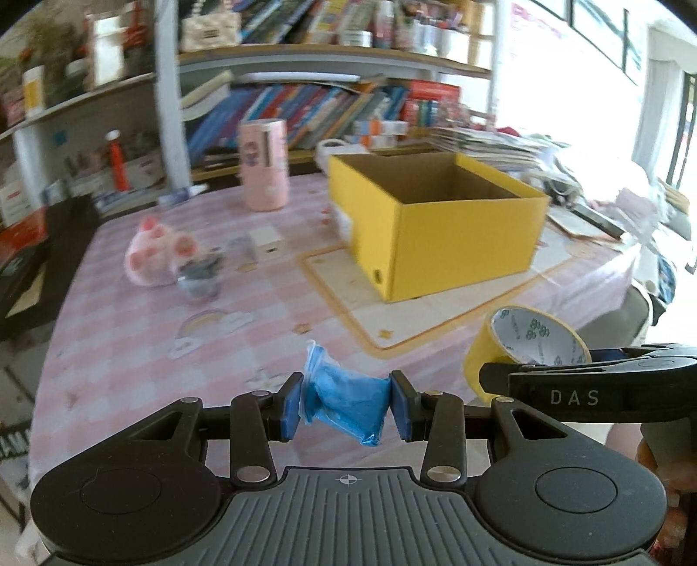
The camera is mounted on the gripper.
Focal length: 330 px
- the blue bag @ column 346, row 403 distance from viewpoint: 0.123m
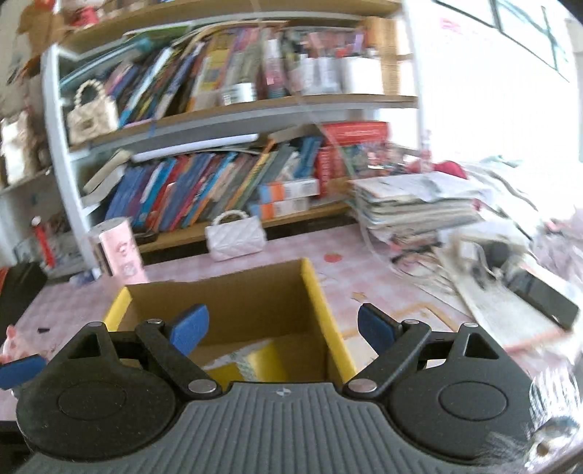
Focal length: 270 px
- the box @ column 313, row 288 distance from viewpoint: 0.272m
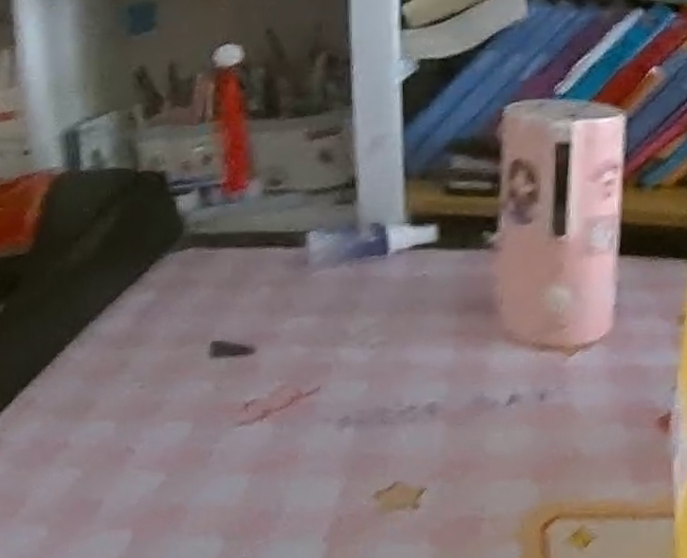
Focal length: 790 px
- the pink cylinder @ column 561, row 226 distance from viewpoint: 0.494m
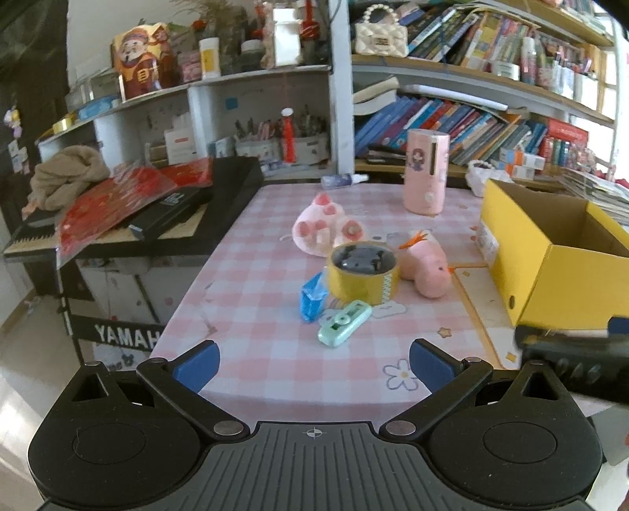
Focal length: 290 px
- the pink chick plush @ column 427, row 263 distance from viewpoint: 0.334m
